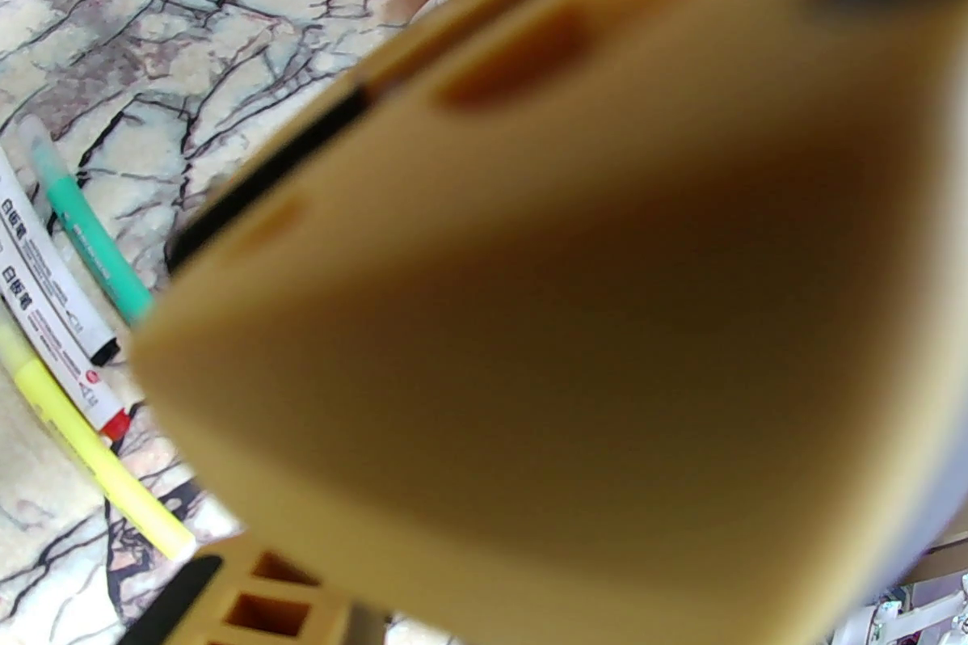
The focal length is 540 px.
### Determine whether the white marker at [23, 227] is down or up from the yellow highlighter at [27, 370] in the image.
Up.

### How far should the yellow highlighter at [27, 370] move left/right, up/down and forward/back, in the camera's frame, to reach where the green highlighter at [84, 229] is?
Right 10 mm, up 53 mm and forward 32 mm.

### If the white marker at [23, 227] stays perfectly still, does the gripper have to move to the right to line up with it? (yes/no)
No.

